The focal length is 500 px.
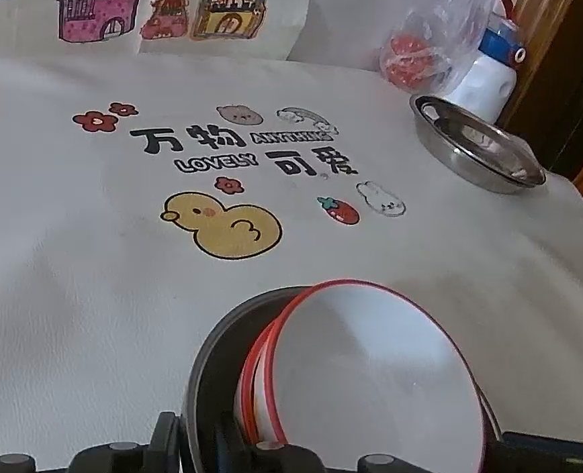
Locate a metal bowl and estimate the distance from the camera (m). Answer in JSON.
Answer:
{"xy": [204, 380], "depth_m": 0.139}

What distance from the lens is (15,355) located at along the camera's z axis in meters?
0.175

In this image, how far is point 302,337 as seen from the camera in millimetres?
159

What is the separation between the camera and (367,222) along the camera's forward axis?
35.4cm

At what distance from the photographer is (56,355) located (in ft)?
0.602

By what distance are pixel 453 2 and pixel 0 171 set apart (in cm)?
54.7

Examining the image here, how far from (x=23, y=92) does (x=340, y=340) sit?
0.302 meters

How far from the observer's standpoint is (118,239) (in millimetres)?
248

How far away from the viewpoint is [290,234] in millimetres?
307

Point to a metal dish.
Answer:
[476,155]

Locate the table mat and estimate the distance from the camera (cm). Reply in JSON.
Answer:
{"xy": [33, 259], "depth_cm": 21.5}

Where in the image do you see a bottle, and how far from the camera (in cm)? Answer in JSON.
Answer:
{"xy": [489, 78], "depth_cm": 62.3}

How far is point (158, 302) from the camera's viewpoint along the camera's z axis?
8.92 inches

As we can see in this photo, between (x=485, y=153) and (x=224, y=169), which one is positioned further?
(x=485, y=153)

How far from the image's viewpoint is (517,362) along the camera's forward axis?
0.989 ft

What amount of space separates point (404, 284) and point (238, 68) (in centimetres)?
29.8

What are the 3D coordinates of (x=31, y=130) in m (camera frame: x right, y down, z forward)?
(-0.167, -0.075, 0.295)

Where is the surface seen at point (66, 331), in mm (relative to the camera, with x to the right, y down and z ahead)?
(-94, 39, 194)

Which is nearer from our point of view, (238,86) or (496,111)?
(238,86)

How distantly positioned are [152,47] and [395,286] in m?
0.329

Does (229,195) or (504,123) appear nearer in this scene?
(229,195)
